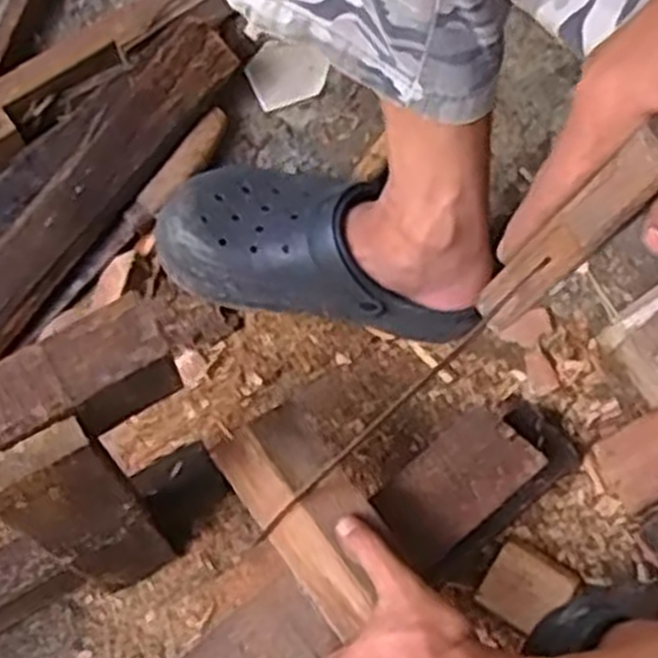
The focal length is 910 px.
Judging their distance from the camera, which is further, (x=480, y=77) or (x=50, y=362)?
(x=480, y=77)

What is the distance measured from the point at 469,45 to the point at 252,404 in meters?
0.34

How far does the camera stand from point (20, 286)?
29.52 inches

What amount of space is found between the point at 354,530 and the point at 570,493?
239 mm

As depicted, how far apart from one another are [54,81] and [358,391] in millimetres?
400

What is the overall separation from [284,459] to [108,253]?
0.30m

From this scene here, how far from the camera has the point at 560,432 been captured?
0.71 metres

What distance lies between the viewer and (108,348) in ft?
1.44

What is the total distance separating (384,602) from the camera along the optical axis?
21.26 inches

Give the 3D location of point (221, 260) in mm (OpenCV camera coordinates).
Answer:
(-83, -53, 703)

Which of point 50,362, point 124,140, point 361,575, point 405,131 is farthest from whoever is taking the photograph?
point 124,140

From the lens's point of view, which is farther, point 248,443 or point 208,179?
point 208,179

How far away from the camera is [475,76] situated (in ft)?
1.87

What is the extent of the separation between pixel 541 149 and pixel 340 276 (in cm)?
26.3

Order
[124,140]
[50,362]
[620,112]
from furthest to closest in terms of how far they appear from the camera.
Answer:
1. [124,140]
2. [50,362]
3. [620,112]

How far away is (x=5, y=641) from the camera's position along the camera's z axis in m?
0.70

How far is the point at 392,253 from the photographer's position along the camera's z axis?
68.2cm

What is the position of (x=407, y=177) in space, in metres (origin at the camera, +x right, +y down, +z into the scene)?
(0.055, -0.106, 0.638)

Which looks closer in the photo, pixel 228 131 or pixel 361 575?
pixel 361 575

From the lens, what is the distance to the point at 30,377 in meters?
0.43

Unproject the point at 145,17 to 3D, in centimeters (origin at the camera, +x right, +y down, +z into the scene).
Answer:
(-17.3, -29.4, 85.3)

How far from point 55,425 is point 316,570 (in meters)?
0.23

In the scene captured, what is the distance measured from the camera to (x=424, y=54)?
1.802 ft
